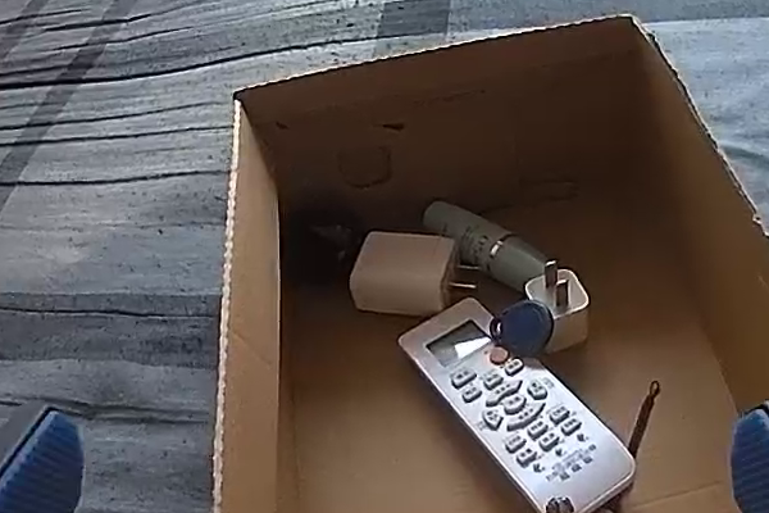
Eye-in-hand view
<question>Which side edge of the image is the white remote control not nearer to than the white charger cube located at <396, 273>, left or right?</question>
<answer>left</answer>
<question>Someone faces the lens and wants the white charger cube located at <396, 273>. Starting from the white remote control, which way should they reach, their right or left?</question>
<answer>right</answer>
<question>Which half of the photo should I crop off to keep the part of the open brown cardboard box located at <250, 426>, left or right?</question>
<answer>right</answer>
